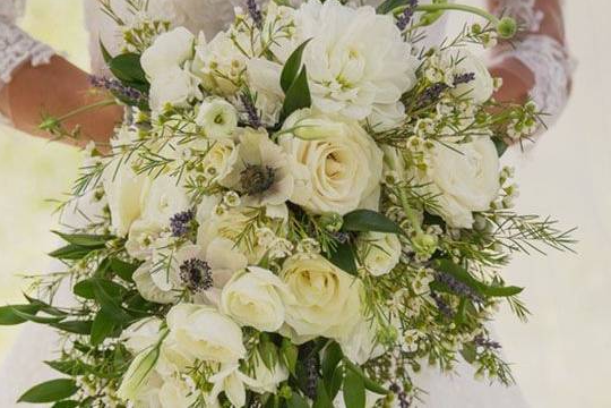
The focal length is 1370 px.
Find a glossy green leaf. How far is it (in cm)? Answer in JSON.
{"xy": [7, 314], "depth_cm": 104.6}
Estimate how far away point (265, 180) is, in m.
0.998
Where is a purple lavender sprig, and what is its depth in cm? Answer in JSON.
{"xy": [120, 91], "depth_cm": 110.1}
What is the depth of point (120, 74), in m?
1.096
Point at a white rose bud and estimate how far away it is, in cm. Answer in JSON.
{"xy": [255, 299], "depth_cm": 97.1}
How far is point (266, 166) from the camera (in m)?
1.003
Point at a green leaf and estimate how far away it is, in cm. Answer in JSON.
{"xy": [474, 281], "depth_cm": 102.8}
